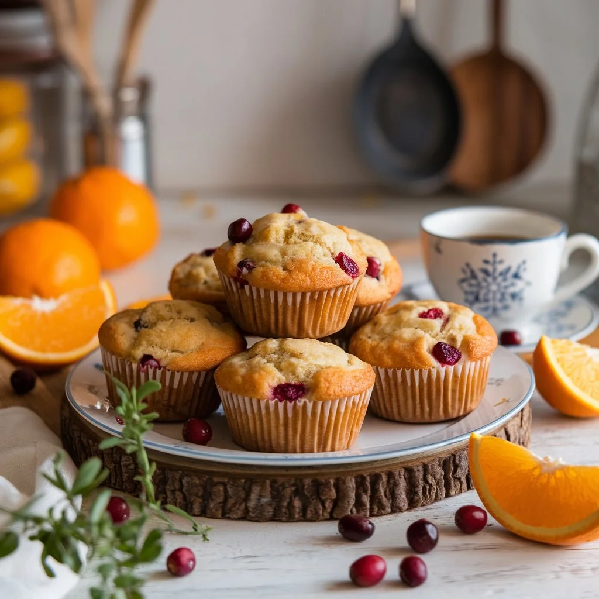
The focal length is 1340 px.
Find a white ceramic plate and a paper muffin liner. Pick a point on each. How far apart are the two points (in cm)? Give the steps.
White ceramic plate: pixel (371, 433), depth ≈ 65.1 cm
Paper muffin liner: pixel (295, 423), depth ≈ 62.3 cm
Gap in the image plane ≈ 3.8 cm
Depth gap = 65.1 - 62.3 = 2.8 cm
Total distance = √(gap in the image plane² + depth gap²) = √(3.8² + 2.8²) = 4.7 cm
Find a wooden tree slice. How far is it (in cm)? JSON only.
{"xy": [291, 482], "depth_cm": 60.9}
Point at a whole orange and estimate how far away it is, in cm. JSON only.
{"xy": [109, 214], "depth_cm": 98.1}
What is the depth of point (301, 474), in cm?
60.9
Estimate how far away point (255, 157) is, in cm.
121.6
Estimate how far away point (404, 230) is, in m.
1.11
